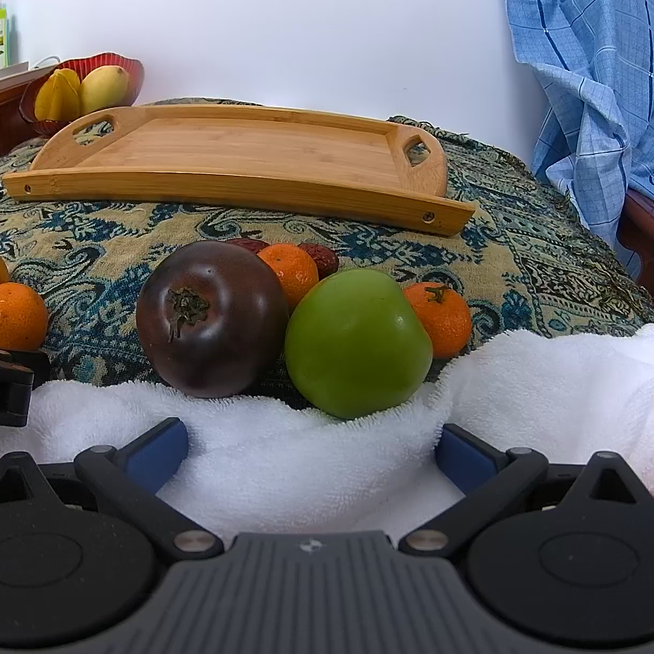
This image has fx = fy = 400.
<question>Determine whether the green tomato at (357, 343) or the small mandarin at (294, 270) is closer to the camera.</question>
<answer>The green tomato.</answer>
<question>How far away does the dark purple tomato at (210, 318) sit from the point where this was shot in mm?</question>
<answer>144 mm.</answer>
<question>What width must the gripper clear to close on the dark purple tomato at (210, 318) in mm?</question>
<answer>62 mm.</answer>
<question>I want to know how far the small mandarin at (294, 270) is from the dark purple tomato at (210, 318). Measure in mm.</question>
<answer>58 mm.</answer>
